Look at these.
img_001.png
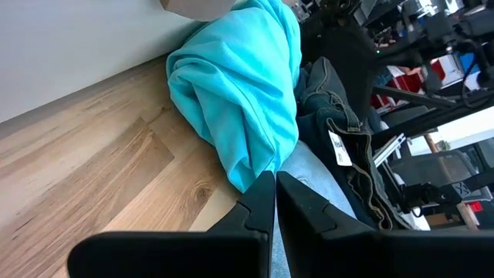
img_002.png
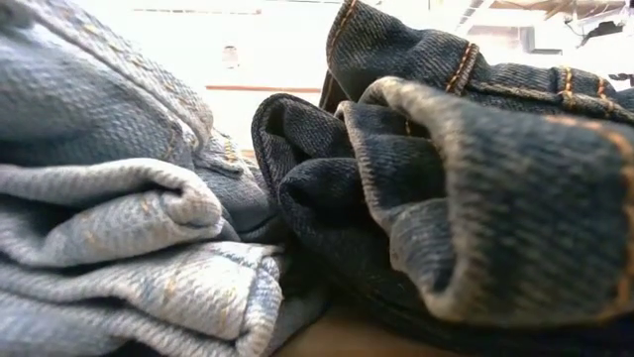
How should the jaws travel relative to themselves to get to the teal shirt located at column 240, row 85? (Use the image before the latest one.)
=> left: 16 mm, up: 34 mm, forward: 70 mm
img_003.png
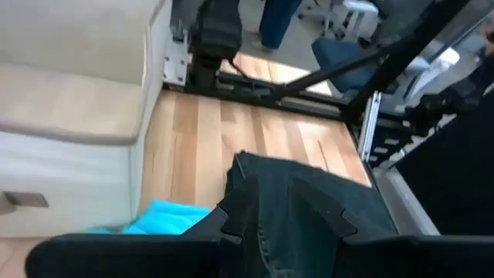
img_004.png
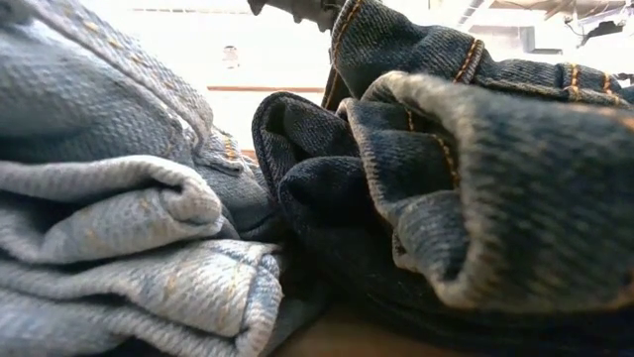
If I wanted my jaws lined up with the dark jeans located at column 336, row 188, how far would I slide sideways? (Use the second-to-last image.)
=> right: 130 mm
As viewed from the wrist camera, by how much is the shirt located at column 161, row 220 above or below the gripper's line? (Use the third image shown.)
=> down: 124 mm
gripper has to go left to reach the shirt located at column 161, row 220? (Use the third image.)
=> yes
